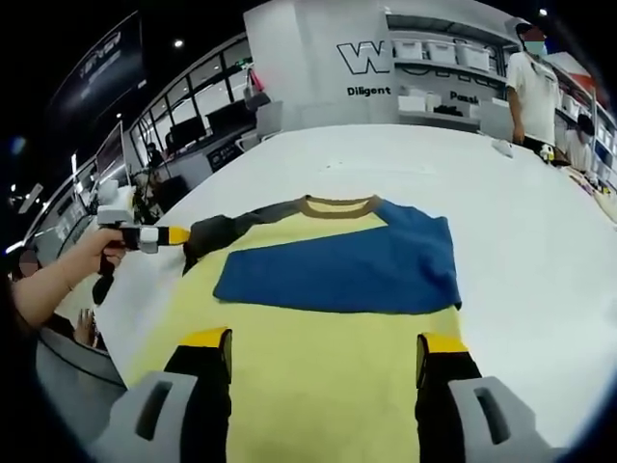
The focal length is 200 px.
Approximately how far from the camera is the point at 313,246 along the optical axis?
0.887ft

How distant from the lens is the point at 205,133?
2.37 metres

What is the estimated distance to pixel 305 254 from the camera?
0.26 meters

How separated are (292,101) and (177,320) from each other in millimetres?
2665

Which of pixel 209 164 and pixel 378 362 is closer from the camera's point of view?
pixel 378 362

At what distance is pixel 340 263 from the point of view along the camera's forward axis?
0.24 meters

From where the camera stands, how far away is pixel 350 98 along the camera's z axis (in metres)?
2.07

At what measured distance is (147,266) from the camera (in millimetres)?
316

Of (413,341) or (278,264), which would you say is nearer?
(413,341)

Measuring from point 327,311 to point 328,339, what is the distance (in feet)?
0.10

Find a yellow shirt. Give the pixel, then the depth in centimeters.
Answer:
(318,318), 19.2 centimeters

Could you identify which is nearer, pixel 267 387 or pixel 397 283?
pixel 267 387

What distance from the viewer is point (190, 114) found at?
3.01 m

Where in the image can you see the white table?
[521,241]

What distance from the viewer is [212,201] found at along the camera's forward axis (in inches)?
18.54

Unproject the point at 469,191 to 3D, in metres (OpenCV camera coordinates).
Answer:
(0.297, -0.099, 0.315)

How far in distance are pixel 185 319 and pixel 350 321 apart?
20.6 cm

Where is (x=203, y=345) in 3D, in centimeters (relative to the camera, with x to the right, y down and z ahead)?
(-5.6, 5.1, 7.8)

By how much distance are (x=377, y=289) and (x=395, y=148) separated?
1.644ft

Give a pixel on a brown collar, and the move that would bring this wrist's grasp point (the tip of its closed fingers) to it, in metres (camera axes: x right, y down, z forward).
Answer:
(335, 204), offset (0.015, -0.117, 0.209)
